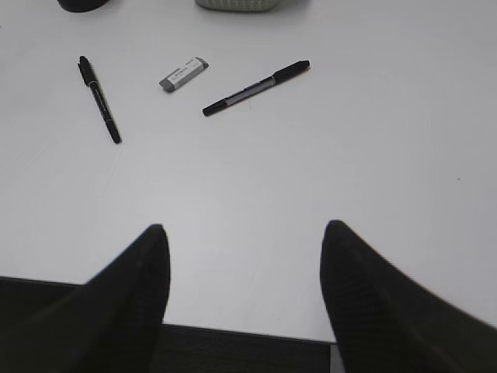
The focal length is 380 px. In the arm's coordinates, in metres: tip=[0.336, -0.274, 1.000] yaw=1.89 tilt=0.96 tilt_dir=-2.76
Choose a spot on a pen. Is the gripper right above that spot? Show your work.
Pen: pixel (90, 81)
Spot straight below the gripper: (265, 341)
Error right in the image ≈ -0.193 m
Error up in the image ≈ 0.283 m
Image right, in the arm's axes = (cos(yaw), sin(yaw)) = (cos(1.89), sin(1.89)) = (-0.314, 0.949)
Image up, in the arm's axes = (-sin(yaw), cos(yaw)) = (-0.949, -0.314)
Move = error right × image right + error up × image up = -0.193 × (-0.314, 0.949) + 0.283 × (-0.949, -0.314) = (-0.208, -0.272) m
Target = tip + move = (0.336, -0.274) + (-0.208, -0.272) = (0.128, -0.546) m
Length of the move = √((-0.208)² + (-0.272)²) = 0.342 m
Lined up (within 0.02 m)? 0.342 ≥ 0.02, so no
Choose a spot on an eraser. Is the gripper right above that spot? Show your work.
Eraser: pixel (183, 74)
Spot straight below the gripper: (265, 341)
Error right in the image ≈ -0.084 m
Error up in the image ≈ 0.286 m
Image right, in the arm's axes = (cos(yaw), sin(yaw)) = (cos(1.89), sin(1.89)) = (-0.314, 0.949)
Image up, in the arm's axes = (-sin(yaw), cos(yaw)) = (-0.949, -0.314)
Move = error right × image right + error up × image up = -0.084 × (-0.314, 0.949) + 0.286 × (-0.949, -0.314) = (-0.245, -0.170) m
Target = tip + move = (0.336, -0.274) + (-0.245, -0.170) = (0.091, -0.444) m
Length of the move = √((-0.245)² + (-0.170)²) = 0.298 m
Lined up (within 0.02 m)? 0.298 ≥ 0.02, so no
